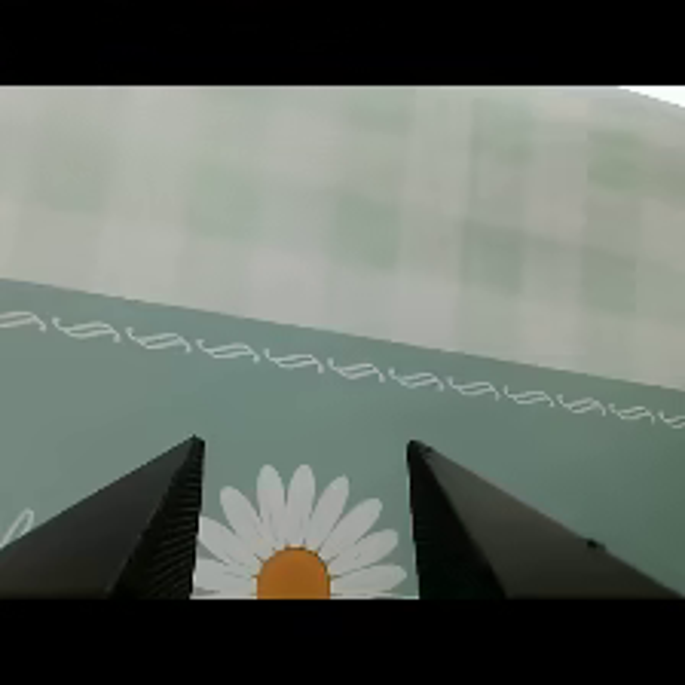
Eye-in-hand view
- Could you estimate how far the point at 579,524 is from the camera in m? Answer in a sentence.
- Looking through the camera, the point at 579,524 is about 0.414 metres away.
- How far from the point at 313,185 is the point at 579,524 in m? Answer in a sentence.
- The distance of the point at 579,524 from the point at 313,185 is about 0.241 metres.
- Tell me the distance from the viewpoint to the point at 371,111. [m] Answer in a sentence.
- In this image, the depth of the point at 371,111 is roughly 0.414 metres.
